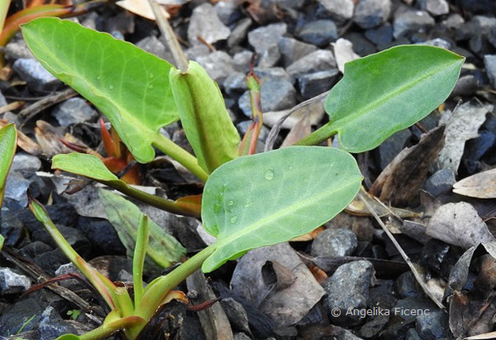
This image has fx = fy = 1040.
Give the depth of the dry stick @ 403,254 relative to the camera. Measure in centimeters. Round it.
The dry stick @ 403,254 sits about 64 cm away.

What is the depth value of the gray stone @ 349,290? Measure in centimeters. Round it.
64 cm, roughly.

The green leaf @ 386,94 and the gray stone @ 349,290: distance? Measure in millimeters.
I'd say 126 mm.

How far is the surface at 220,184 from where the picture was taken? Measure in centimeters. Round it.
59 cm, roughly.

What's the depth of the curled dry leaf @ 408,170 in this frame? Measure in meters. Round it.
Depth: 0.71 m.

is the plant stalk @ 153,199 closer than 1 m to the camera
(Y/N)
Y

